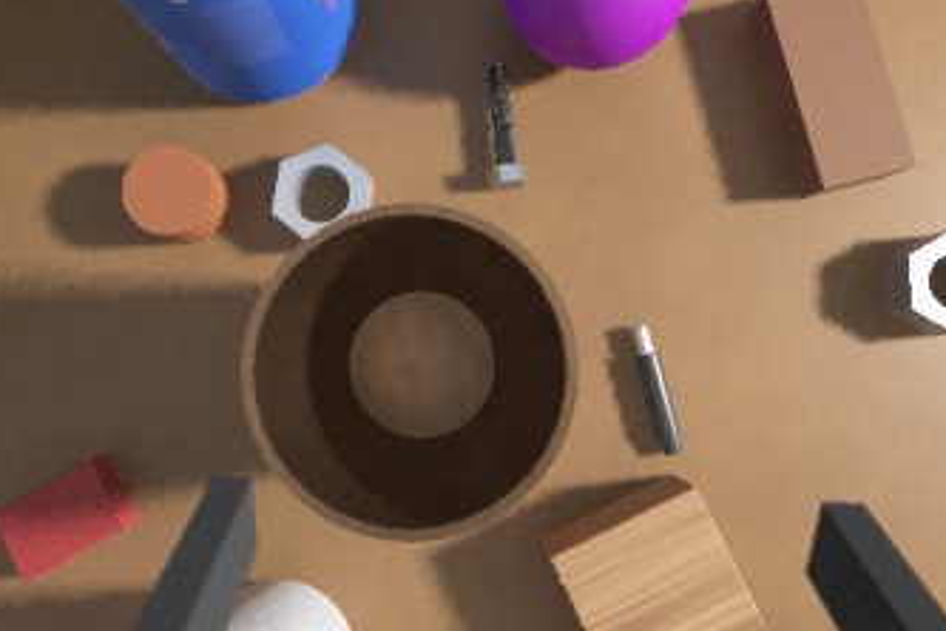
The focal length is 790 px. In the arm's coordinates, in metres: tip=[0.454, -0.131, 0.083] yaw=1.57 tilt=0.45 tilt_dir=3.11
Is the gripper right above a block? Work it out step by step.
Block: at (651, 584)
Spot straight below the gripper: (479, 416)
Offset right in the picture: about 0.057 m
Offset up in the picture: about -0.051 m
Picture right, in the arm's axes = (cos(yaw), sin(yaw)) = (cos(1.57), sin(1.57)) = (0.001, 1.000)
Picture up, in the arm's axes = (-sin(yaw), cos(yaw)) = (-1.000, 0.001)
Move = offset right * picture right + offset up * picture up = 0.057 * (0.001, 1.000) + (-0.051) * (-1.000, 0.001) = (0.051, 0.057) m
New position = tip + move = (0.454, -0.131) + (0.051, 0.057) = (0.505, -0.074) m
Distance to move = sqrt(0.051^2 + 0.057^2) = 0.076 m
Lined up (within 0.02 m)? 0.076 >= 0.02, so no
